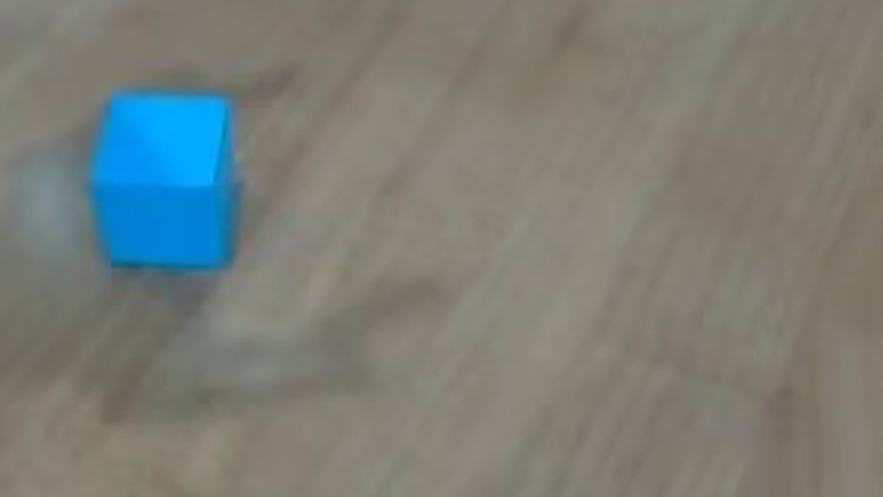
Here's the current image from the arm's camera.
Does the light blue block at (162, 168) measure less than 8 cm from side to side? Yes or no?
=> Yes
